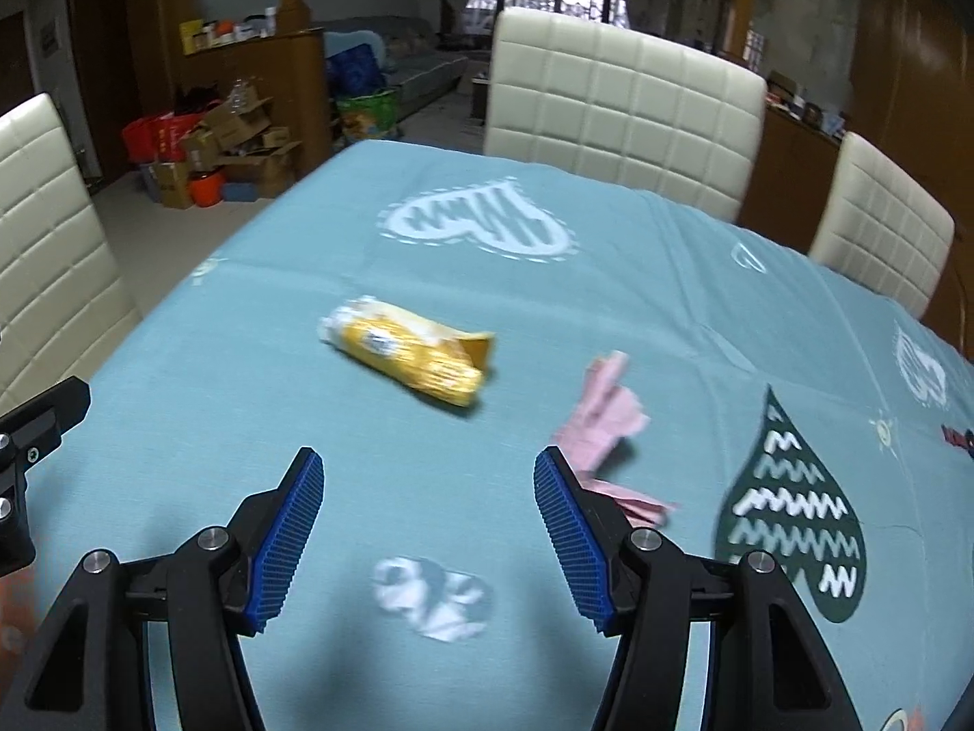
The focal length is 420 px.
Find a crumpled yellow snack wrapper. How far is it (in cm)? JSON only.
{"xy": [410, 350], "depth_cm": 22.2}
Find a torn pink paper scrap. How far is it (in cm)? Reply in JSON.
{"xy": [610, 427], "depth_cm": 17.6}
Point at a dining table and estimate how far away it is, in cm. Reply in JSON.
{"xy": [668, 273], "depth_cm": 31.6}
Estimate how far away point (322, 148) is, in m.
2.075
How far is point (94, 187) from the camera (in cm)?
249.2
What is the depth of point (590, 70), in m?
0.445
